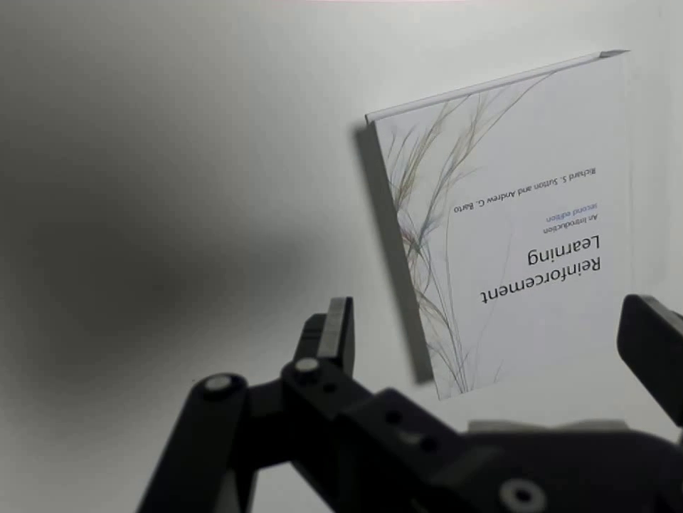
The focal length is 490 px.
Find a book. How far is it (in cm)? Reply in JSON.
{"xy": [506, 155], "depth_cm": 33.6}
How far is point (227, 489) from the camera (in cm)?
8.2
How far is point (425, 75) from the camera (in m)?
0.343
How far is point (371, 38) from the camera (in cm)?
32.7
